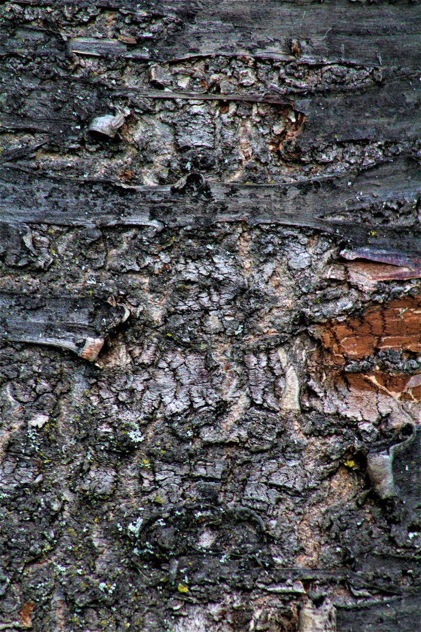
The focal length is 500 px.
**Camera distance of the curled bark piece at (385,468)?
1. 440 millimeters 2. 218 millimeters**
2. 218 millimeters

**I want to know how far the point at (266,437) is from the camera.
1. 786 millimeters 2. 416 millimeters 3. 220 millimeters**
3. 220 millimeters

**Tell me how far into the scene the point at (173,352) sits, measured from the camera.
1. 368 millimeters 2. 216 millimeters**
2. 216 millimeters

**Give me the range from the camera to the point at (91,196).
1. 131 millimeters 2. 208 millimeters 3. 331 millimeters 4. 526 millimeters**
2. 208 millimeters

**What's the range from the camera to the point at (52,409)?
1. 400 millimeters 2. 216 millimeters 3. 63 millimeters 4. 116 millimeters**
2. 216 millimeters

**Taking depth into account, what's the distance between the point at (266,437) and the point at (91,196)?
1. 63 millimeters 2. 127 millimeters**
2. 127 millimeters

